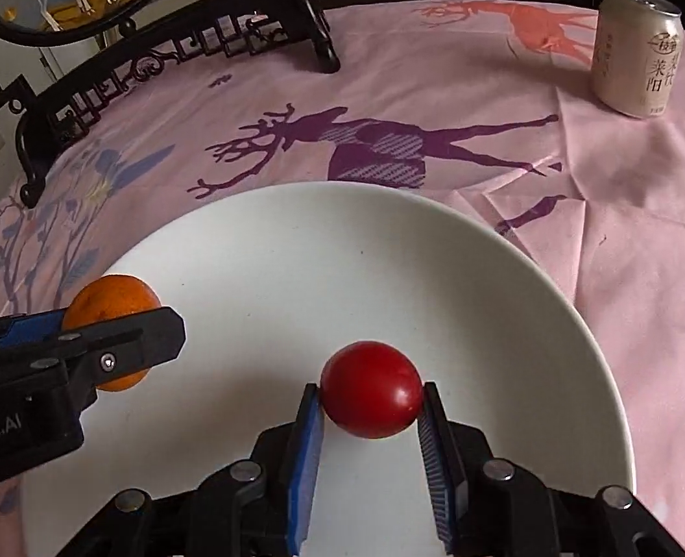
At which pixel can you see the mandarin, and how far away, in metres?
(114,305), 0.127 metres

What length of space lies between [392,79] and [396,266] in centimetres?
19.8

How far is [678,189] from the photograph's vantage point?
0.16 metres

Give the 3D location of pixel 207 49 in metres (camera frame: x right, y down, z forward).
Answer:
(-0.147, -0.242, 0.356)

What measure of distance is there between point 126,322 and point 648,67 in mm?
316

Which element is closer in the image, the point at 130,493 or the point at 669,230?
the point at 130,493

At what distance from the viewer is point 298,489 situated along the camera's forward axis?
2.96 inches

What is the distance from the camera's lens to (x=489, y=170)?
205 millimetres

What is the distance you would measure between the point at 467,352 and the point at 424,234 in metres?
0.05

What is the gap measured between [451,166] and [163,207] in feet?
0.62

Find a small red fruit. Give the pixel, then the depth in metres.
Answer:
[370, 389], 0.108 metres

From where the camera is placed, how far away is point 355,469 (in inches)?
5.30

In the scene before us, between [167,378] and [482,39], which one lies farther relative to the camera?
[482,39]

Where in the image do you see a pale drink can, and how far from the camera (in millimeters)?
(638, 59), 178 millimeters

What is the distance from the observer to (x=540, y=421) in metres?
0.12

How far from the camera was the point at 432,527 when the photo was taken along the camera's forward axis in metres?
0.12

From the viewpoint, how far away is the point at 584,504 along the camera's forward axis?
0.212ft

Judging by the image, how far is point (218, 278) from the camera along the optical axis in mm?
191

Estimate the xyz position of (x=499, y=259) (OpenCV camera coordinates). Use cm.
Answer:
(5.7, -0.7, 13.9)

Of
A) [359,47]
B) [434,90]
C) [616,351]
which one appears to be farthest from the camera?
[359,47]
